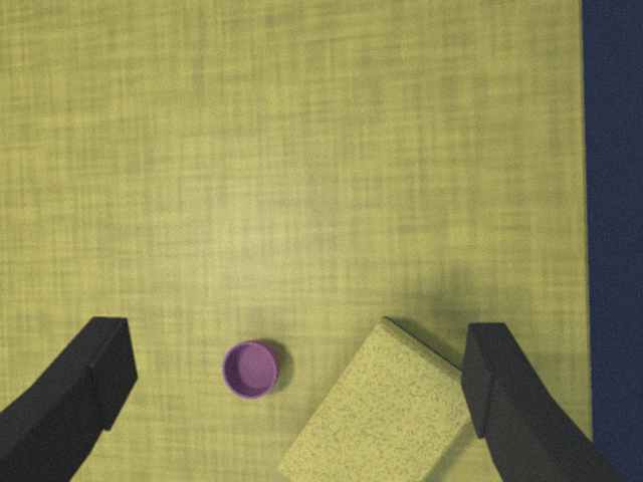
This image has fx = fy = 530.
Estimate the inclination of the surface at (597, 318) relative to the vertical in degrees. 90
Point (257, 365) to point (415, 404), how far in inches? 3.8
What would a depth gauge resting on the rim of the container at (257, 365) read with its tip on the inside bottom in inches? 0.5
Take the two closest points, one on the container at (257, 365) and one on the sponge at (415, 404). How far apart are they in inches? 1.1
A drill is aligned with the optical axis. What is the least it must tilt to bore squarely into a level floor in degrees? 13
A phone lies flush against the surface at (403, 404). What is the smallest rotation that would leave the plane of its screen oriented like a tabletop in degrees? 0
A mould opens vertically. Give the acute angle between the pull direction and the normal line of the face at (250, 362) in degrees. 0
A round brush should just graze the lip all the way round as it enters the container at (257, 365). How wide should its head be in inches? 1.2
